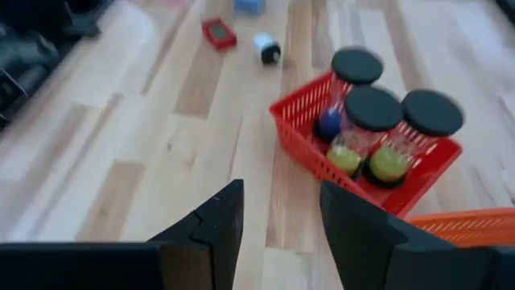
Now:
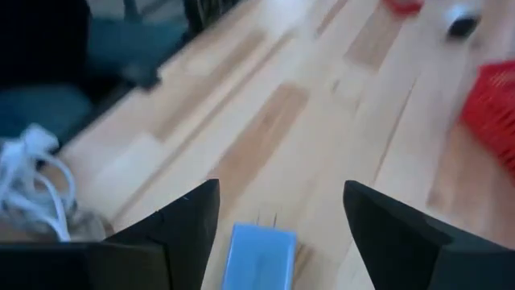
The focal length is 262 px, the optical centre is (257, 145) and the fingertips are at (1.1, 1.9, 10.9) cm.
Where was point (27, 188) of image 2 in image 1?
out of view
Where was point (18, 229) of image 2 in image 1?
out of view
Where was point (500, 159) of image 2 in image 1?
[314, 175]
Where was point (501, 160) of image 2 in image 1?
[316, 176]
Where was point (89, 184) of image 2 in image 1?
out of view
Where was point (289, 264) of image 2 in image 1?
out of view
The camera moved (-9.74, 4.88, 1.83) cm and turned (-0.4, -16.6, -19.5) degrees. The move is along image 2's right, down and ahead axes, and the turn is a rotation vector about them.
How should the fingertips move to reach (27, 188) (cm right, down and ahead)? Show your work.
In image 1: out of view, so can't triangulate
Depth by eye ~ 19.7 cm
Right of the camera ~ -17.5 cm
Down from the camera ~ 3.2 cm
Offset = (right, down, depth) - fingertips = (-17.5, 3.2, 19.7) - (1.1, 1.9, 10.9) = (-18.6, 1.3, 8.8) cm
Between the fingers? no
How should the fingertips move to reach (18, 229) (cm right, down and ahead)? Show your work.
In image 1: out of view, so can't triangulate
Depth by eye ~ 20.0 cm
Right of the camera ~ -18.5 cm
Down from the camera ~ 6.4 cm
Offset = (right, down, depth) - fingertips = (-18.5, 6.4, 20.0) - (1.1, 1.9, 10.9) = (-19.6, 4.5, 9.1) cm
Between the fingers? no
